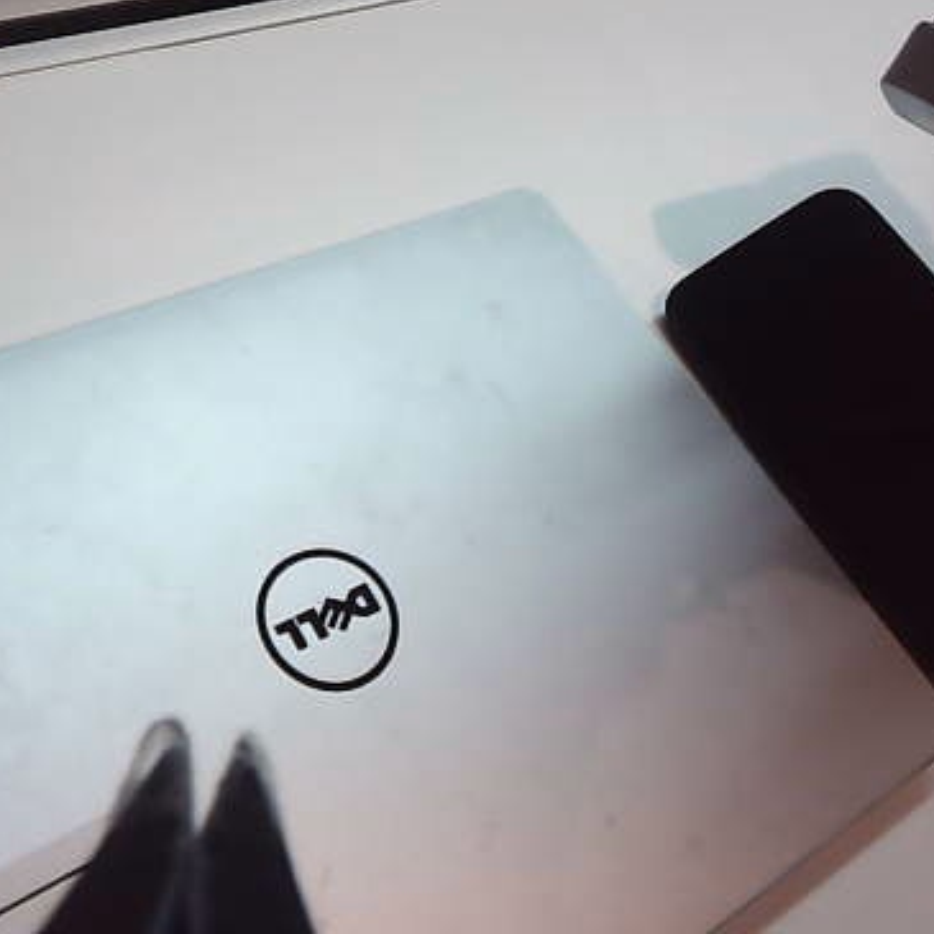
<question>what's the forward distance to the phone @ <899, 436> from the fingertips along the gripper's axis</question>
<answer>Roughly 25.5 cm</answer>
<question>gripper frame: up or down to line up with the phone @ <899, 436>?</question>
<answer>Down</answer>
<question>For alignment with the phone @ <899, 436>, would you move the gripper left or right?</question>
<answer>Right</answer>
